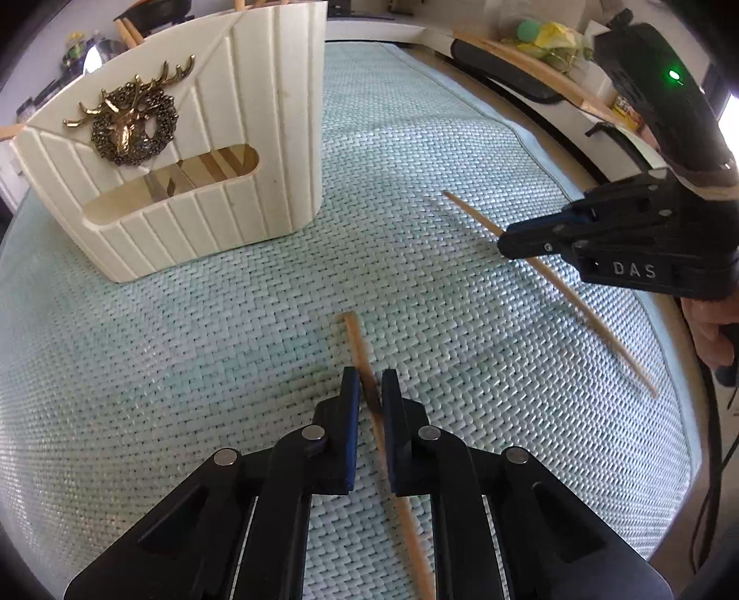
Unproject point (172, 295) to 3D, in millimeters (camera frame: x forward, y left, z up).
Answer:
(134, 110, 6)

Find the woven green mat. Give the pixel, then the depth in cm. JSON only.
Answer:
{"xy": [462, 153], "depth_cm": 22.2}

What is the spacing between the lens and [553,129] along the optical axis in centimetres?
29.4

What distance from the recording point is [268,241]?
0.16 m

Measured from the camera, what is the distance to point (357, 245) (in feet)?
0.53

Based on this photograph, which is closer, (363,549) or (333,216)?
(363,549)

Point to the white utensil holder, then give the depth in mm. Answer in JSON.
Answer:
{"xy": [259, 139], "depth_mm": 97}

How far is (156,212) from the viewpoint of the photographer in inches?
4.10

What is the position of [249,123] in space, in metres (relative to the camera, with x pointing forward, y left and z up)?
(0.088, 0.046, 0.071)

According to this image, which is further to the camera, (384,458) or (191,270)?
(191,270)

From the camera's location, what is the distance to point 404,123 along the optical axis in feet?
0.77

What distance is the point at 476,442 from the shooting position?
4.67 inches

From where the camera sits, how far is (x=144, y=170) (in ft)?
0.27

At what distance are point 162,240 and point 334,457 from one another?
13.5cm

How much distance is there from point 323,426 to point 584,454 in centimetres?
15.6

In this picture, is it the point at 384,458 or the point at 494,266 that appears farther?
the point at 494,266

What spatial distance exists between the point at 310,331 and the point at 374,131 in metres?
0.19

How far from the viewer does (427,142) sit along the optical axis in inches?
8.78

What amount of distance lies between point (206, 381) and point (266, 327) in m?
0.04
